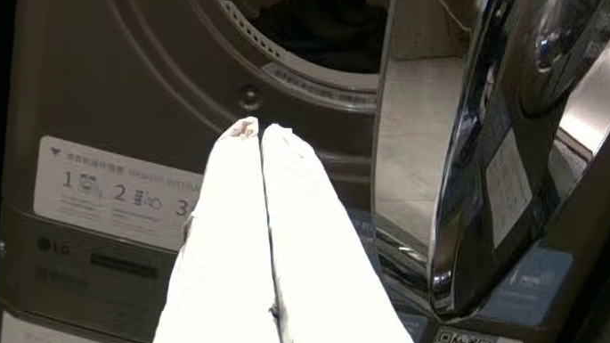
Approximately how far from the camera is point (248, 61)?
60.1cm

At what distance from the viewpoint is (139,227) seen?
0.618 m

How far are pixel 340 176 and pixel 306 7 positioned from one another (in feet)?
0.789

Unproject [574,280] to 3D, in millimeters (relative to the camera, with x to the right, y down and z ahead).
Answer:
(293, 121, 700)

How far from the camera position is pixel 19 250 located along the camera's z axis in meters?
0.631

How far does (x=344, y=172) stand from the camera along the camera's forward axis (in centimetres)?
62.1

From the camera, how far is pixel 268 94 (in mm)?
609

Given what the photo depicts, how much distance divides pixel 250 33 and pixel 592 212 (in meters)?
0.405

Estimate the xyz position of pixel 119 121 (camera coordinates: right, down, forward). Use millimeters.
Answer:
(-190, -52, 579)

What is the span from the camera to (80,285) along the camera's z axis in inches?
25.29

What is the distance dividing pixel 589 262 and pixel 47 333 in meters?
0.629

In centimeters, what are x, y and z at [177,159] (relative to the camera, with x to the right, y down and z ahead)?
(-13.3, -1.3, 59.5)

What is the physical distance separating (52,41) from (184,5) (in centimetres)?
13.7

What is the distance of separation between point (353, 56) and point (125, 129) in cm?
30.8

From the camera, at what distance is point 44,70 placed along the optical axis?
0.559 m

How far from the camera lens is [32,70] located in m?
0.561

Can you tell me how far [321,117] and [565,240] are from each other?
0.291m

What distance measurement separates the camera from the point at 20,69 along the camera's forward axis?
567mm
